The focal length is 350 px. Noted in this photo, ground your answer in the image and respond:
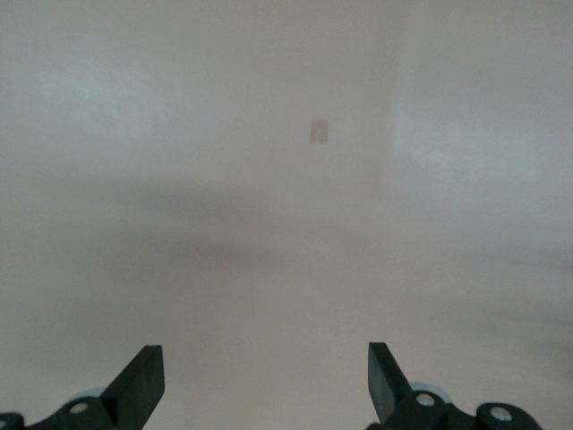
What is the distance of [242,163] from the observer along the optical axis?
1.611ft

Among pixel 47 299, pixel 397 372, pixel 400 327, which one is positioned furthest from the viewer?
pixel 47 299

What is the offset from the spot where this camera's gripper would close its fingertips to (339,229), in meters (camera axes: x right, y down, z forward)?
(0.082, -0.047, 0.329)

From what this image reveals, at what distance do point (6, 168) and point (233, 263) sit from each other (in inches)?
14.67

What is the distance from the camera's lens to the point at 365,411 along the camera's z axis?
0.53 metres

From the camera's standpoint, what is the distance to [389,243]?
49.0cm

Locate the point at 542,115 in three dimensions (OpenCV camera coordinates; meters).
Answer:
(0.331, -0.136, 0.450)

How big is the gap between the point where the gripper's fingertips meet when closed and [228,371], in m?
0.42

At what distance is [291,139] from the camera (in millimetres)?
481

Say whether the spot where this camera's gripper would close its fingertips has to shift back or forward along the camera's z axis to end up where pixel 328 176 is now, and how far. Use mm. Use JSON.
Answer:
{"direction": "forward", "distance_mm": 319}

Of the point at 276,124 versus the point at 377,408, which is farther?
the point at 276,124

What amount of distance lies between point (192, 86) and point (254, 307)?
0.33m

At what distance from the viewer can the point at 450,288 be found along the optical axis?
1.614 feet

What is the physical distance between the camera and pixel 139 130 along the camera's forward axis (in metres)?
0.50

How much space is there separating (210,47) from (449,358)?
56.0cm

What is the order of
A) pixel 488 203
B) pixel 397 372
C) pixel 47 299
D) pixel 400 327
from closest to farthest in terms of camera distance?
pixel 397 372 → pixel 488 203 → pixel 400 327 → pixel 47 299

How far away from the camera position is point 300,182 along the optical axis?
488mm

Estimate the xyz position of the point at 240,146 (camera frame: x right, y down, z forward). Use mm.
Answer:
(-69, -102, 488)

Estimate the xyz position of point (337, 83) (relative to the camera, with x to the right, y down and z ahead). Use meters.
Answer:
(0.064, -0.182, 0.465)

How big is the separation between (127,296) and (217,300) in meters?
0.14

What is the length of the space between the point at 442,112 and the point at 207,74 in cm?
32.3

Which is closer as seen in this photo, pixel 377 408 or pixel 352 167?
pixel 377 408

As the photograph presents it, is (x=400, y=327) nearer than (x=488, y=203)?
No

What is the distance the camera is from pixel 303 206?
0.49 m

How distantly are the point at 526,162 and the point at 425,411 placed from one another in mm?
475

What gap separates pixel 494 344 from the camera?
19.60 inches

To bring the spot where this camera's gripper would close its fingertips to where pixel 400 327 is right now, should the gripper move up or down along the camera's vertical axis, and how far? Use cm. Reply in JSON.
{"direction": "down", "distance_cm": 9.7}
